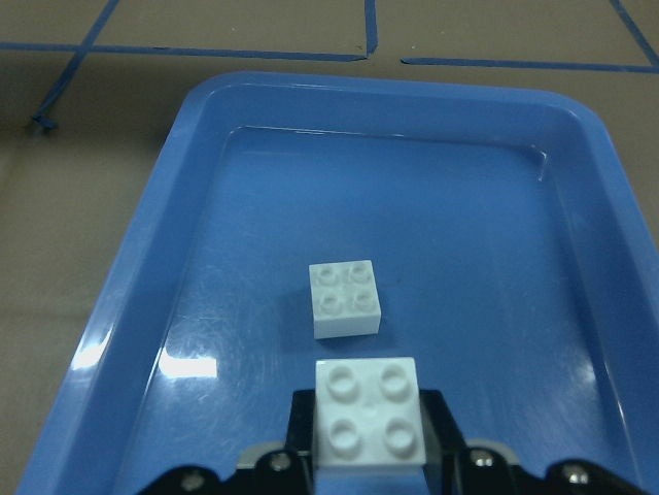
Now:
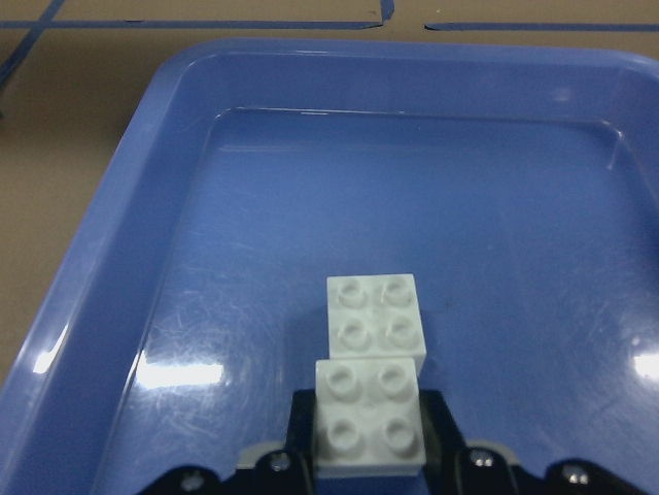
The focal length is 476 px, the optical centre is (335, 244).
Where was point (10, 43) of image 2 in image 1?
[59, 65]
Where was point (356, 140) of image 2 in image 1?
[339, 155]
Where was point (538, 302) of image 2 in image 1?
[465, 281]
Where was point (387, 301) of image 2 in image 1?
[353, 280]
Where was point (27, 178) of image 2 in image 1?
[82, 178]
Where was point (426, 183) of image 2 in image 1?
[391, 190]
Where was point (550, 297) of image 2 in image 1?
[474, 278]
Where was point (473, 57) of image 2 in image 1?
[431, 93]
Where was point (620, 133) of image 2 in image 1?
[545, 155]
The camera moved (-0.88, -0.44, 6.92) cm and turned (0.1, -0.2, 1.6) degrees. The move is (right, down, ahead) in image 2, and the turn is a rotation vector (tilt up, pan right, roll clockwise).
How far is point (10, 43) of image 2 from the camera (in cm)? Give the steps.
Same point in image 1: (59, 65)
Lens distortion: small
Without the rotation = (59, 65) rotated by (-0.1, 0.2, -1.6) degrees = (57, 74)
Parallax in x = 57 − 10 = 47 px
Pixels from centre = 57 − 335 = -278 px
Depth = (focal length × move right − pixels from centre × move ahead) ÷ parallax = (476 × (-0.88) − (-278) × 6.92) ÷ 47 = (-418.88 − (-1923.76)) ÷ 47 = 1504.88 ÷ 47 = 32.0 cm
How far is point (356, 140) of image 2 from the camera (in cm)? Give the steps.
Same point in image 1: (339, 155)
Lens distortion: small
Without the rotation = (339, 155) rotated by (-0.1, 0.2, -1.6) degrees = (338, 156)
Parallax in x = 338 − 356 = -18 px
Pixels from centre = 338 − 335 = 3 px
Depth = (focal length × move right − pixels from centre × move ahead) ÷ parallax = (476 × (-0.88) − 3 × 6.92) ÷ (-18) = (-418.88 − 20.76) ÷ (-18) = -439.64 ÷ (-18) = 24.4 cm
